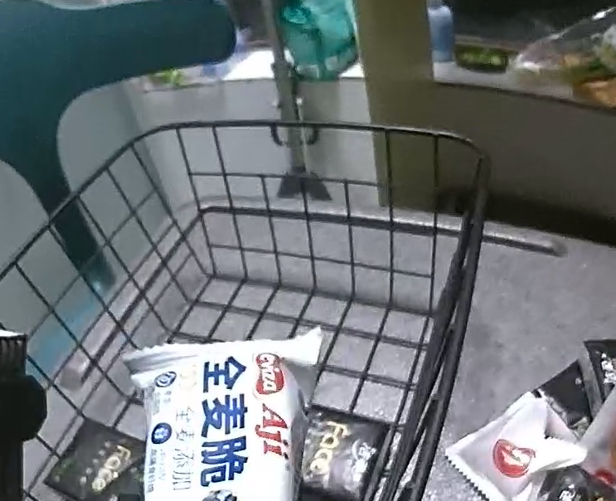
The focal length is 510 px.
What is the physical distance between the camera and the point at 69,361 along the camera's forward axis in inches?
12.68

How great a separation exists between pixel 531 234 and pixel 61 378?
0.353 meters

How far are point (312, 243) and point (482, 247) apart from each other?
0.416 feet

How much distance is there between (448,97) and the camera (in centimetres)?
82.2

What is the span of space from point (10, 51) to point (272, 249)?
269mm

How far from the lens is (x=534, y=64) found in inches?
30.94

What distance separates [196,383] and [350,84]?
0.824 metres

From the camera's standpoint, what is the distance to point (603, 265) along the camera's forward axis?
336 mm

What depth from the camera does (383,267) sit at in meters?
0.348

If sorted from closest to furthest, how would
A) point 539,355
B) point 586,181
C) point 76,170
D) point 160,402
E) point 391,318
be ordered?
1. point 160,402
2. point 539,355
3. point 391,318
4. point 586,181
5. point 76,170

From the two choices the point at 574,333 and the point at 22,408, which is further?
the point at 574,333

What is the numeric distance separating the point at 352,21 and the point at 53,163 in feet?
2.119

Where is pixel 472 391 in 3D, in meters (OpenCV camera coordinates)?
(0.095, 0.074, 0.271)

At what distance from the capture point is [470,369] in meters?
0.283

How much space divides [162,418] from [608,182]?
0.892 meters

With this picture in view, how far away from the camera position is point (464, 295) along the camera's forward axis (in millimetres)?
169

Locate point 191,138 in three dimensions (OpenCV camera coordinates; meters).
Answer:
(-0.233, -0.243, 1.049)

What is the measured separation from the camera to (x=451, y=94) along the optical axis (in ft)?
2.686

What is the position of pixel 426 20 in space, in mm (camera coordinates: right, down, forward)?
(194, -365, 732)

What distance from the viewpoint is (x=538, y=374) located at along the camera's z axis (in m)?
0.274

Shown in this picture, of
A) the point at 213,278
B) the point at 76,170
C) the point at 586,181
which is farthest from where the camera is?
the point at 76,170

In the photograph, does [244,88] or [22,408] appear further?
[244,88]

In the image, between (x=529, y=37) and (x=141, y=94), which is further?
(x=141, y=94)
